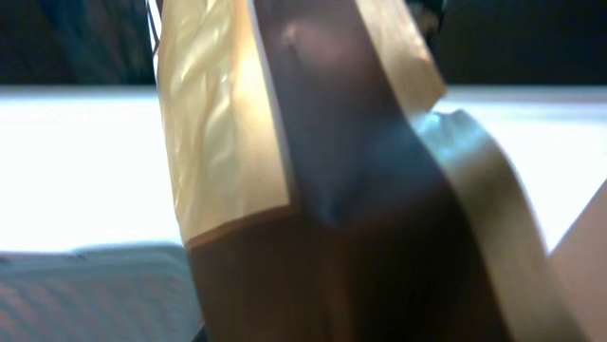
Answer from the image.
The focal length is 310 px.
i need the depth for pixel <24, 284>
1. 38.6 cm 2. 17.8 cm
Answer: 1.
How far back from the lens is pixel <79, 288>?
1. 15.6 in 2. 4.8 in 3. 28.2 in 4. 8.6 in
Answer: 1.
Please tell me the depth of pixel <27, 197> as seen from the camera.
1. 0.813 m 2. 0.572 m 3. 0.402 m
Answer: 2.
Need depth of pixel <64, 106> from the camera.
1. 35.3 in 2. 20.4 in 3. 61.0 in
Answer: 2.
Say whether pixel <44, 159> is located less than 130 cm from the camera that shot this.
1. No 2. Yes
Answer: 2.
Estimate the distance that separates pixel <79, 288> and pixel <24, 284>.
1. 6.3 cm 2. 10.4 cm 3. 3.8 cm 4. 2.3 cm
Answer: 1.
